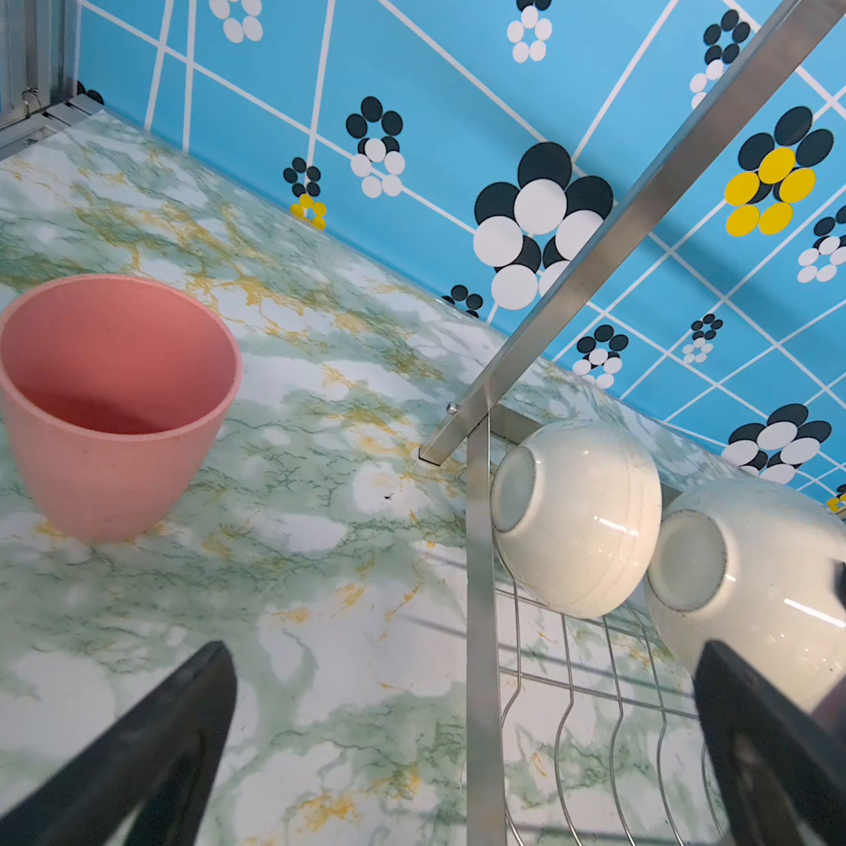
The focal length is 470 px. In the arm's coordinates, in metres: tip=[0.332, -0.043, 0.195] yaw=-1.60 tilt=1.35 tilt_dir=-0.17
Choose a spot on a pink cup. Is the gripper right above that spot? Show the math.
Pink cup: pixel (116, 359)
Spot straight below the gripper: (225, 822)
Error right in the picture ≈ -0.118 m
Error up in the picture ≈ 0.141 m
Picture right, in the arm's axes = (cos(yaw), sin(yaw)) = (cos(-1.60), sin(-1.60)) = (-0.029, -1.000)
Picture up, in the arm's axes = (-sin(yaw), cos(yaw)) = (1.000, -0.029)
Move = error right × picture right + error up × picture up = -0.118 × (-0.029, -1.000) + 0.141 × (1.000, -0.029) = (0.144, 0.114) m
Goal = tip + move = (0.332, -0.043) + (0.144, 0.114) = (0.476, 0.071) m
Length of the move = √(0.144² + 0.114²) = 0.184 m
Lined up (within 0.02 m)? 0.184 ≥ 0.02, so no
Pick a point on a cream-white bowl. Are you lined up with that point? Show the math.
Cream-white bowl: pixel (577, 500)
Spot straight below the gripper: (225, 822)
Error right in the picture ≈ 0.126 m
Error up in the picture ≈ 0.132 m
Picture right, in the arm's axes = (cos(yaw), sin(yaw)) = (cos(-1.60), sin(-1.60)) = (-0.029, -1.000)
Picture up, in the arm's axes = (-sin(yaw), cos(yaw)) = (1.000, -0.029)
Move = error right × picture right + error up × picture up = 0.126 × (-0.029, -1.000) + 0.132 × (1.000, -0.029) = (0.128, -0.130) m
Goal = tip + move = (0.332, -0.043) + (0.128, -0.130) = (0.460, -0.173) m
Length of the move = √(0.128² + (-0.130)²) = 0.182 m
Lined up (within 0.02 m)? 0.182 ≥ 0.02, so no
